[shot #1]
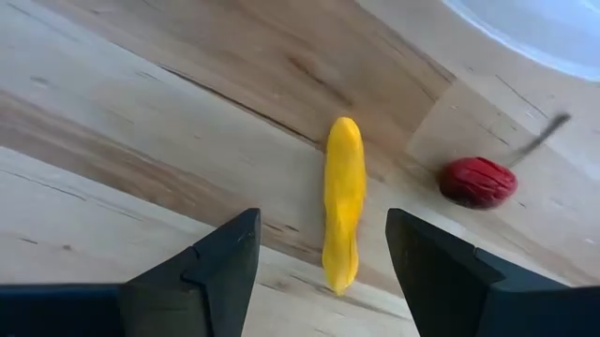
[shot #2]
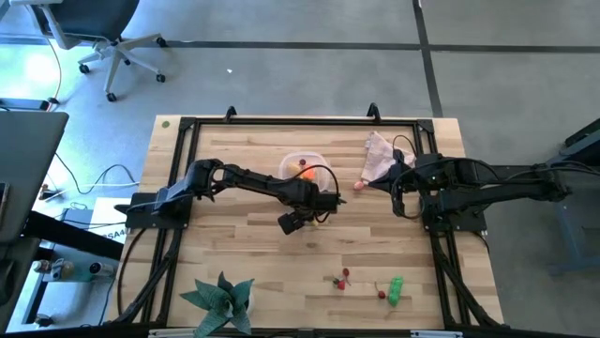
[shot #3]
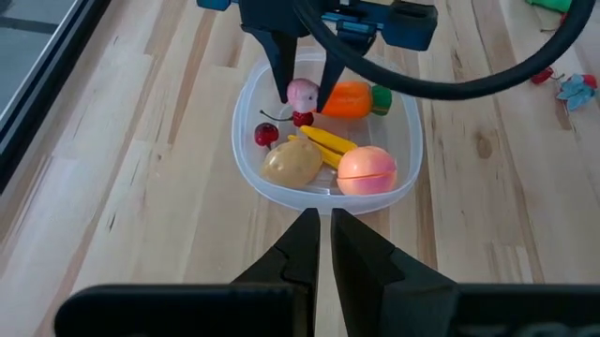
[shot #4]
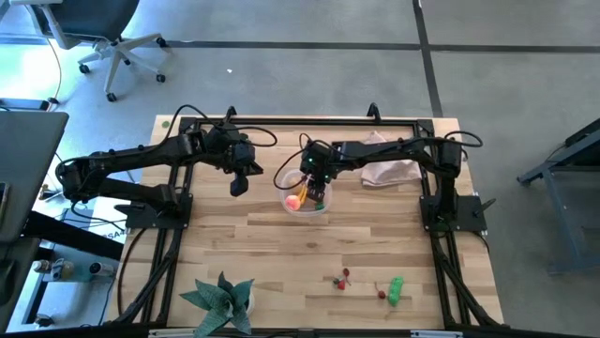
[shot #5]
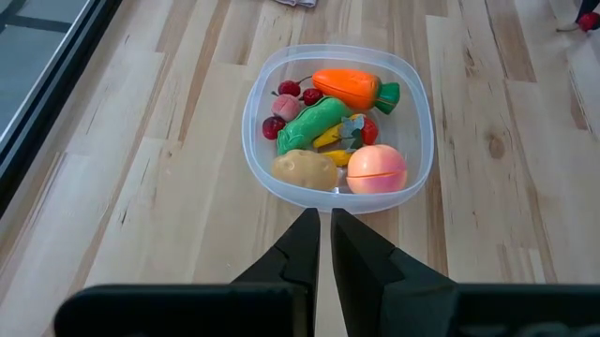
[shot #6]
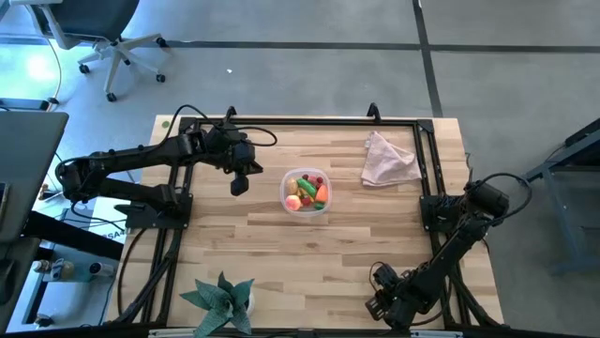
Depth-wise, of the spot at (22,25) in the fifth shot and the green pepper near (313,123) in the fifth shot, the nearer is the green pepper near (313,123) in the fifth shot.
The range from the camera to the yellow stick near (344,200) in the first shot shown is 10.5 cm.
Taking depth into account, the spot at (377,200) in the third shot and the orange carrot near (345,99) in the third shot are 10.4 cm apart.
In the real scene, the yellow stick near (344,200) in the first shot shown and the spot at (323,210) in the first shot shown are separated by 1.6 cm, point to point.
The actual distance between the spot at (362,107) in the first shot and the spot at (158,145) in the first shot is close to 6.9 cm.
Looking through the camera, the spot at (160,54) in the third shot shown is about 36.6 cm away.
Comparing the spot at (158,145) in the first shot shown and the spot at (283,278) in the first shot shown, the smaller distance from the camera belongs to the spot at (158,145) in the first shot shown.
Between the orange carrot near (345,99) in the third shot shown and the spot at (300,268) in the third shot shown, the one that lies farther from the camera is the orange carrot near (345,99) in the third shot shown.
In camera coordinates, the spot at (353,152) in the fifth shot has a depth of 30.1 cm.
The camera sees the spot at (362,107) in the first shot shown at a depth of 10.3 cm.
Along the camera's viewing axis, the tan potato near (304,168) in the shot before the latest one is 27.1 cm out.
